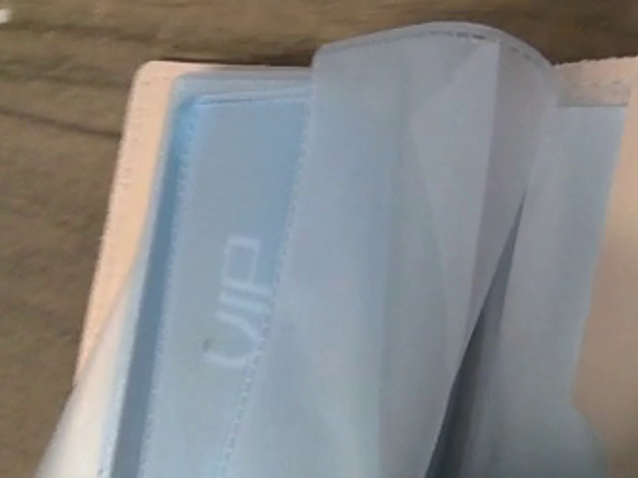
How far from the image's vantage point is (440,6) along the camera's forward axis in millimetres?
123

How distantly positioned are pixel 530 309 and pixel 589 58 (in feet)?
0.140

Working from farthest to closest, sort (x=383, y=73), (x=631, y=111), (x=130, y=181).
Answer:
1. (x=130, y=181)
2. (x=383, y=73)
3. (x=631, y=111)

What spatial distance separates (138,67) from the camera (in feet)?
0.507

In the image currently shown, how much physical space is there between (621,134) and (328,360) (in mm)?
48

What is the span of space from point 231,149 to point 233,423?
4.4 centimetres

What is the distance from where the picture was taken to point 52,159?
16.4 centimetres

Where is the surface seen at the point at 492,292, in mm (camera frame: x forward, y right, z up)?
(94, 22, -7)

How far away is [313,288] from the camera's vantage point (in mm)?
106

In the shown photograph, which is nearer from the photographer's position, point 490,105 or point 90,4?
point 490,105

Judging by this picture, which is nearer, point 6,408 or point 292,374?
point 292,374

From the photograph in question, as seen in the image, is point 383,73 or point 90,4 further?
point 90,4

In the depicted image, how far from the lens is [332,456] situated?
9.8cm

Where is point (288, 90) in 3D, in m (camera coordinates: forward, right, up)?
(0.118, -0.004, 0.023)

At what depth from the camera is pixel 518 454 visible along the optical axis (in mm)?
88

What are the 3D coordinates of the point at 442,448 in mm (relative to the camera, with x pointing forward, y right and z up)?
(95, 16, -27)

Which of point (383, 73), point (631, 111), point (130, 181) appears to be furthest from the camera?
point (130, 181)

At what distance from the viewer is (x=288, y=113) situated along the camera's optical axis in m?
0.117

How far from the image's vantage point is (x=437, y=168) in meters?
0.095

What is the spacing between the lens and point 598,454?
80mm

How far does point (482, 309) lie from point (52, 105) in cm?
11.2

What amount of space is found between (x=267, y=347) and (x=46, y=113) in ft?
0.286
